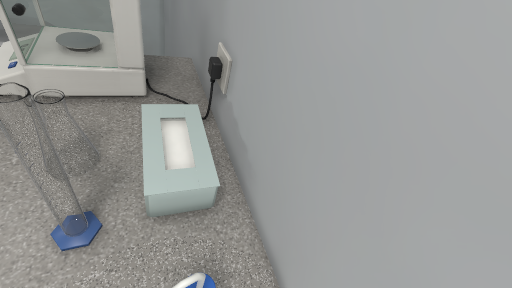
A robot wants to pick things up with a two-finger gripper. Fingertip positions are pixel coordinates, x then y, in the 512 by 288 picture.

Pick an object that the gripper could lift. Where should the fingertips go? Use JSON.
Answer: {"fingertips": [[137, 154], [168, 152]]}

